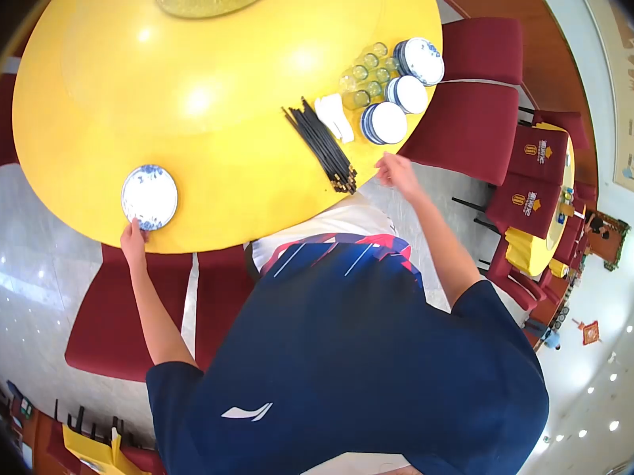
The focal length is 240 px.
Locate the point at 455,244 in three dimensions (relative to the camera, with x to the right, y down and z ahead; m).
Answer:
(0.265, 0.013, 0.413)

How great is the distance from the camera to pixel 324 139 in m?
0.607

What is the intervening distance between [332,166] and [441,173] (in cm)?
148.2

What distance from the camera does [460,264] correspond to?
1.280 ft

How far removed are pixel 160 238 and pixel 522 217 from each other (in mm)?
2023

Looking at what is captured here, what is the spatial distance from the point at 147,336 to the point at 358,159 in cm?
68.1

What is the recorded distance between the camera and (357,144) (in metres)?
0.638

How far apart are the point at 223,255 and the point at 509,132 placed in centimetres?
109.0

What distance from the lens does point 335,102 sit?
0.545m

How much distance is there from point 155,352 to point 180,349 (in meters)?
0.053

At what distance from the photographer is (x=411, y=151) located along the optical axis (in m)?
0.744

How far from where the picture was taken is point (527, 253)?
4.824 ft

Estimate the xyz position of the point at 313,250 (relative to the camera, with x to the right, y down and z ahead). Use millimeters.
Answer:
(-6, 22, 420)

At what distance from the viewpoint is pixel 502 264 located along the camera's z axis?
184.4 cm

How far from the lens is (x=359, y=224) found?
23.16 inches

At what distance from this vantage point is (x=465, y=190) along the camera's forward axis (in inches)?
75.22

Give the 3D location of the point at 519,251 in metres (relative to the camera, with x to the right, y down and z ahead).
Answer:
(1.792, 0.111, 1.602)

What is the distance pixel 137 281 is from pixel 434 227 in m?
0.641
